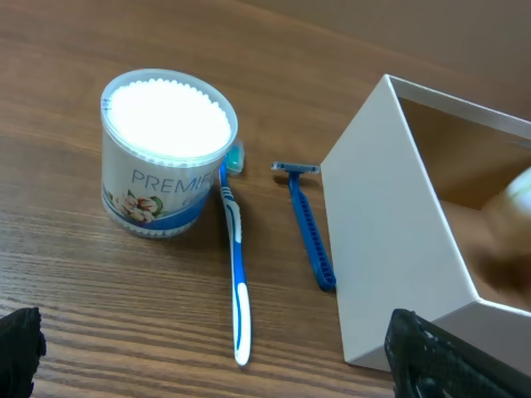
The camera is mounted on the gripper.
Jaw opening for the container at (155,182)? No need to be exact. Approximately 71 millimetres
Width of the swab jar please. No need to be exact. Approximately 71 millimetres
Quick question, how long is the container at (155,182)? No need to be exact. Approximately 108 millimetres
